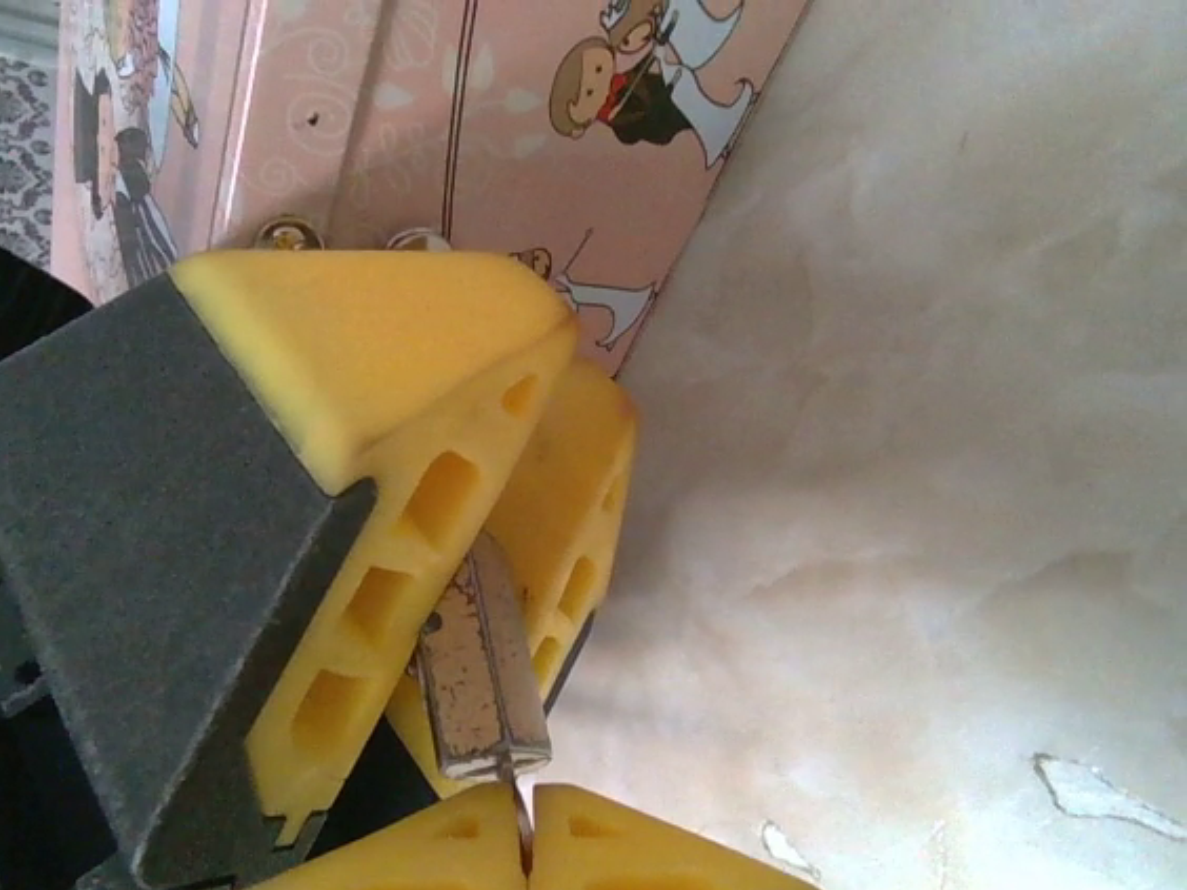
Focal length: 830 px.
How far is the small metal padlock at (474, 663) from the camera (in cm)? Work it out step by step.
Actual size ≈ 1.4 cm
Edges: (417, 676), (528, 651)
Size in pixels = √((528 − 417)² + (676 − 651)²) = 114 px
Depth = focal length × actual size ÷ size in pixels = 830 × 1.4 ÷ 114 = 10.2 cm
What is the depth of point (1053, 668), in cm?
10.6
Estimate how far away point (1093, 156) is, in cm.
10.0
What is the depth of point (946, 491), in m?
0.12
